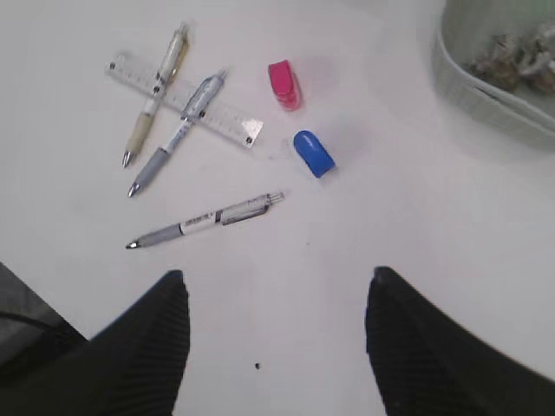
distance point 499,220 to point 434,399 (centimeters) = 31.0
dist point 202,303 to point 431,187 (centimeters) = 22.2
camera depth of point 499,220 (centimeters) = 34.6
